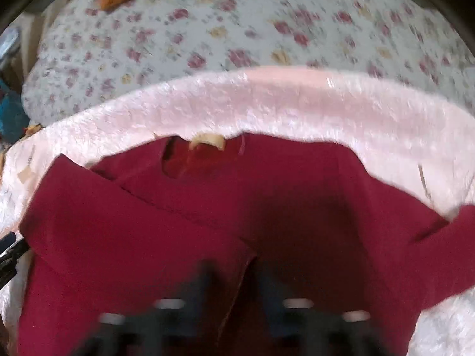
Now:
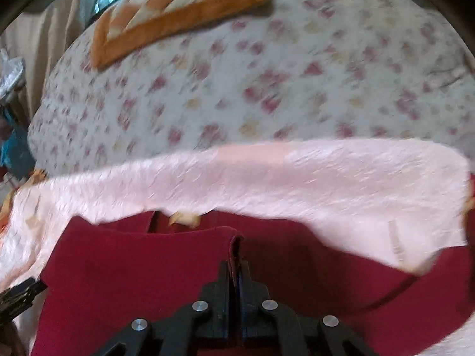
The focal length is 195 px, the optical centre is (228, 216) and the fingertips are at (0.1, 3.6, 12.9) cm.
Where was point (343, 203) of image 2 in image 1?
[377, 138]
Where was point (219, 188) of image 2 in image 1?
[248, 110]
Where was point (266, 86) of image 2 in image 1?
[298, 23]
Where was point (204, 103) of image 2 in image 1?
[231, 32]
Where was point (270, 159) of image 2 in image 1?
[307, 83]
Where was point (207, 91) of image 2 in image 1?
[235, 22]
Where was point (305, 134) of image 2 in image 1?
[340, 68]
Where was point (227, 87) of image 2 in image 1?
[257, 19]
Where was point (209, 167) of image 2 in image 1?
[236, 88]
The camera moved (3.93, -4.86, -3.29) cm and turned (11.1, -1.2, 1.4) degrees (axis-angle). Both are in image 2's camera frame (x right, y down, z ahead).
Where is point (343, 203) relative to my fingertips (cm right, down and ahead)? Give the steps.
Same point in image 1: (377, 138)
Lens distortion: too large to triangulate
Estimated depth: about 22.1 cm
Right of the camera: about 14.8 cm
Down from the camera: about -1.6 cm
Offset = (right, down, depth) - fingertips = (14.8, -1.6, 22.1) - (0.1, 3.6, 12.9) = (14.7, -5.2, 9.2) cm
Between the fingers? no
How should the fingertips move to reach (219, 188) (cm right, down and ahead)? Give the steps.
Same point in image 1: (248, 110)
Lens distortion: too large to triangulate
Estimated depth: about 26.8 cm
Right of the camera = (x - centre x) * depth / focal length = (219 - 228) * 26.8 / 195 = -1.2 cm
Down from the camera = (y - centre y) * depth / focal length = (188 - 216) * 26.8 / 195 = -3.8 cm
Offset = (right, down, depth) - fingertips = (-1.2, -3.8, 26.8) - (0.1, 3.6, 12.9) = (-1.3, -7.4, 13.9) cm
Between the fingers? no
